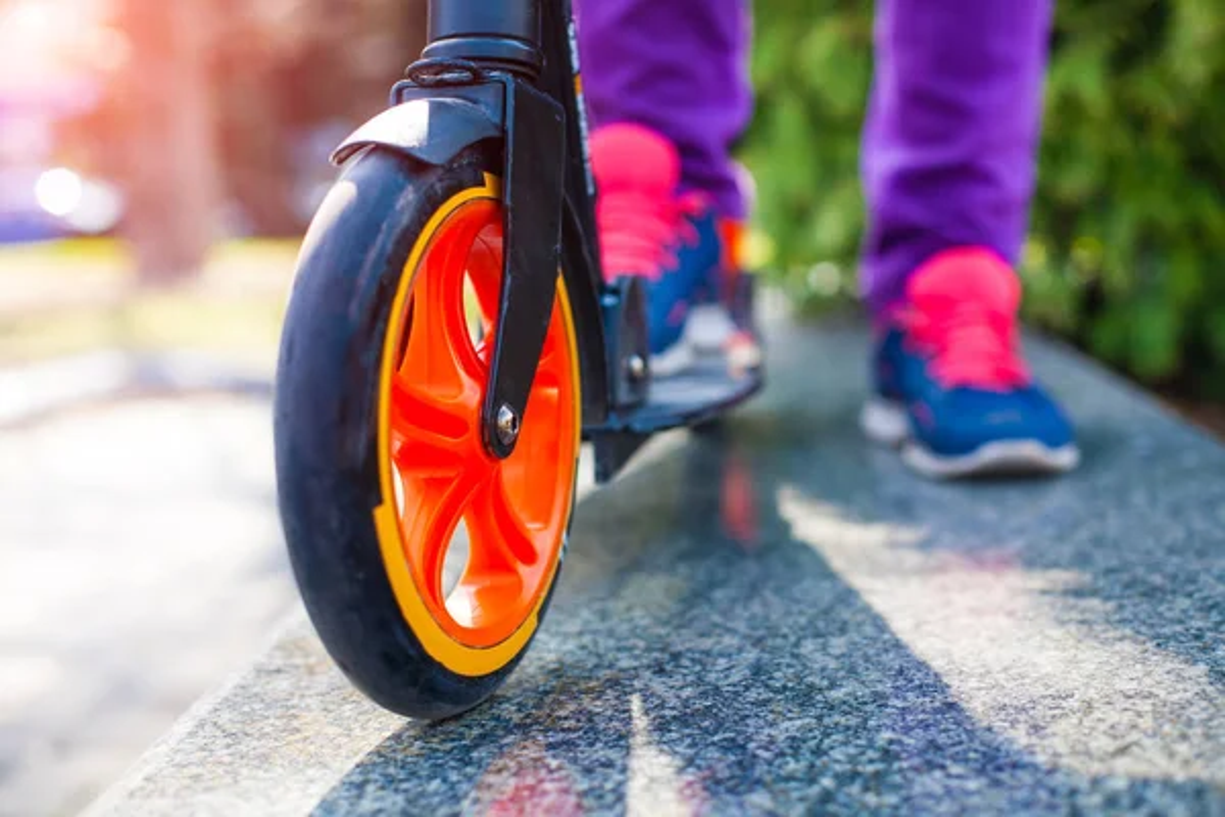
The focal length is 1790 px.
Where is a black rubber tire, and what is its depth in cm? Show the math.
Location: (348, 427)
Edge pixels: (356, 158), (376, 701)
Size in the image = sqrt((376 - 356)^2 + (701 - 158)^2) = 543 px
Actual size: about 18.6 cm
Distance = focal length * actual size / size in the image = 1790 * 18.6 / 543 = 61.3 cm
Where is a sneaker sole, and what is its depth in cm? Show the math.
Location: (964, 464)
Edge pixels: (860, 425), (1072, 468)
Size in the image = sqrt((1072 - 860)^2 + (468 - 425)^2) = 216 px
Actual size: about 12.1 cm
Distance = focal length * actual size / size in the image = 1790 * 12.1 / 216 = 100.3 cm
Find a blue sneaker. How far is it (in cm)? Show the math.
Location: (660, 244)
Edge pixels: (619, 125), (699, 356)
Size in the image = sqrt((699 - 619)^2 + (356 - 125)^2) = 244 px
Actual size: about 12.9 cm
Distance = focal length * actual size / size in the image = 1790 * 12.9 / 244 = 94.6 cm
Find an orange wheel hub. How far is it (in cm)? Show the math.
Location: (454, 444)
Edge pixels: (462, 207), (491, 644)
Size in the image = sqrt((491 - 462)^2 + (644 - 207)^2) = 438 px
Actual size: about 16.8 cm
Distance = focal length * actual size / size in the image = 1790 * 16.8 / 438 = 68.7 cm
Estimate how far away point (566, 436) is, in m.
0.748
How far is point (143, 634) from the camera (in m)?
1.040
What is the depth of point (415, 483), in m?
0.665
